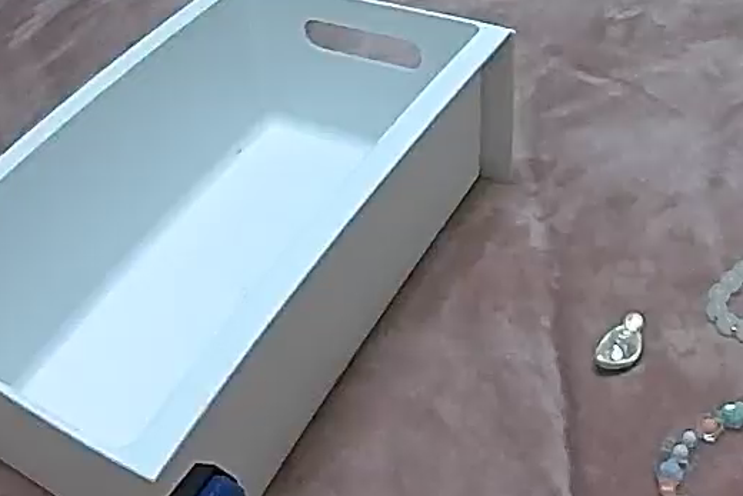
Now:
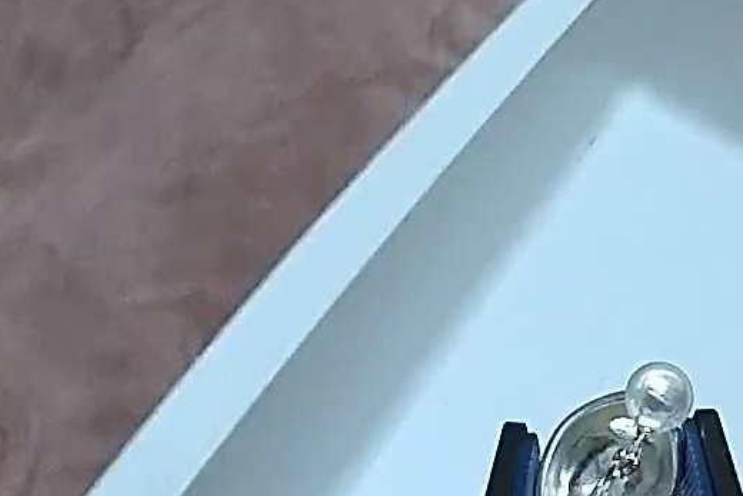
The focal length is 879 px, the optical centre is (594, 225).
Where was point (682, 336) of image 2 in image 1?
[276, 240]
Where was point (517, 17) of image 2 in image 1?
[120, 60]
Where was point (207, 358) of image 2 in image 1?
out of view
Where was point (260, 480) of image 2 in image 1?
out of view
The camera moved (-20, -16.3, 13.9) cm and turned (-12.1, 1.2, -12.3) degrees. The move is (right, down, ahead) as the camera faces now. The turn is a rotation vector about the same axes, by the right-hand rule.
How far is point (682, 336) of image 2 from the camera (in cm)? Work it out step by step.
Same point in image 1: (276, 240)
Lens distortion: too large to triangulate
Estimated depth ≈ 30.1 cm
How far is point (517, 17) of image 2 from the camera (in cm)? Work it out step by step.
Same point in image 1: (120, 60)
Lens distortion: too large to triangulate
Estimated depth ≈ 22.5 cm
